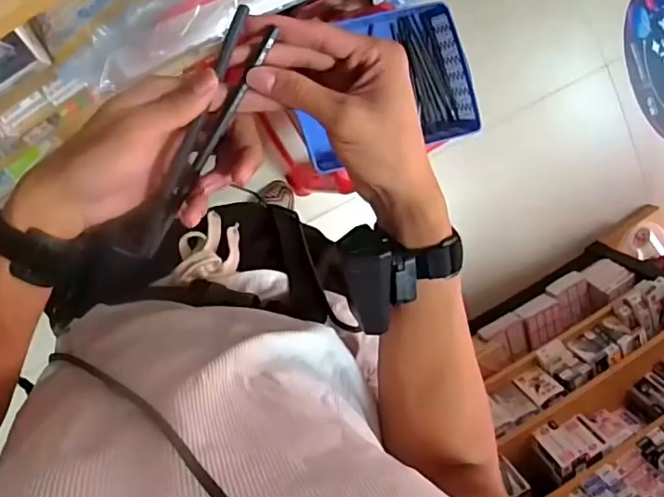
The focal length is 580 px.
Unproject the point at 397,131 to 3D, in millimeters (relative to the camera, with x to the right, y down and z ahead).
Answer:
(41, -69, 338)

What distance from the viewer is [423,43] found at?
1.00 meters

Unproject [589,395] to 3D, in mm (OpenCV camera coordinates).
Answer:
(634, 312, 1237)

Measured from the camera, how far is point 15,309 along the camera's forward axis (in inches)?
12.78

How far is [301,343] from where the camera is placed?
40.4 centimetres

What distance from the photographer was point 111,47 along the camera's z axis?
0.52m

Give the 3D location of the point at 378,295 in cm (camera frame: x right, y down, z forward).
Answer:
(2.9, 2.9, 36.0)

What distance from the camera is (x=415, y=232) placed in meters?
0.36

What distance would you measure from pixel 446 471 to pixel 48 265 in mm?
315

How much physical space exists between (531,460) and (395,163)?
1.00 m

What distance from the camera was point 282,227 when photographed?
59.9cm

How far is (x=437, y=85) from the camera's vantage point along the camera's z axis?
40.10 inches

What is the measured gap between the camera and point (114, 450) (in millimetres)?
237

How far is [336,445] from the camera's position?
287mm
